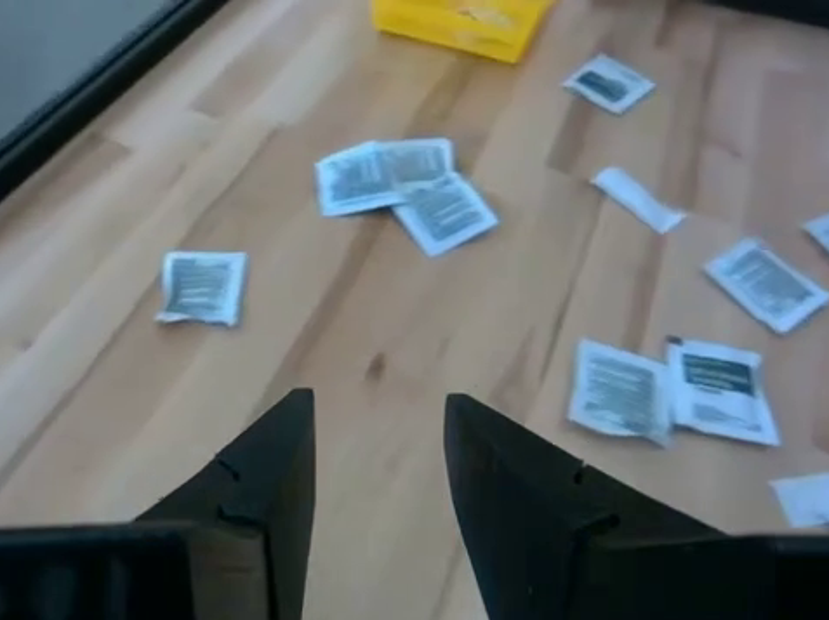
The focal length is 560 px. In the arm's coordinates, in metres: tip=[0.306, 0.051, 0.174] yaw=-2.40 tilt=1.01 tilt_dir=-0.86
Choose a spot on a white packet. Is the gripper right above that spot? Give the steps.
White packet: pixel (769, 287)
Spot straight below the gripper: (344, 600)
Error right in the image ~ 0.255 m
Error up in the image ~ 0.166 m
Image right, in the arm's axes = (cos(yaw), sin(yaw)) = (cos(-2.40), sin(-2.40)) = (-0.737, -0.675)
Image up, in the arm's axes = (-sin(yaw), cos(yaw)) = (0.675, -0.737)
Move = error right * image right + error up * image up = 0.255 * (-0.737, -0.675) + 0.166 * (0.675, -0.737) = (-0.076, -0.294) m
New position = tip + move = (0.306, 0.051) + (-0.076, -0.294) = (0.230, -0.243) m
Length of the move = sqrt((-0.076)**2 + (-0.294)**2) = 0.304 m
Lined up (within 0.02 m)? 0.304 >= 0.02, so no
